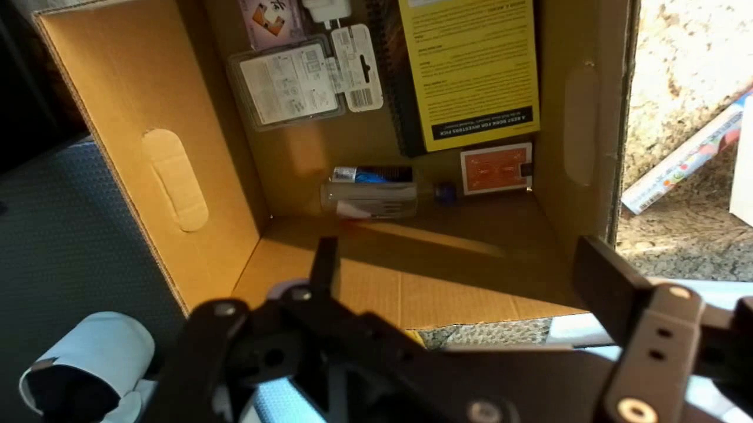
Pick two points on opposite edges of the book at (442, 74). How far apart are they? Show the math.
Actual span ~ 17.5 cm
Opposite edges: (383, 78), (535, 69)
Span in pixels = sqrt((535 - 383)**2 + (78 - 69)**2) = 152 px
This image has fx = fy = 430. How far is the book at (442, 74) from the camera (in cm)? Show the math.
Distance = focal length * actual span / span in pixels = 430 * 17.5 / 152 = 49.5 cm
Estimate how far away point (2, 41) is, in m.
1.285
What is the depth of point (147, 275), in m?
1.792
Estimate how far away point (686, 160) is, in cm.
55.2
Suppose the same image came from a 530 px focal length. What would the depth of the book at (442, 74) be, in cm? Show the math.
Distance = focal length * actual span / span in pixels = 530 * 17.5 / 152 = 61.0 cm
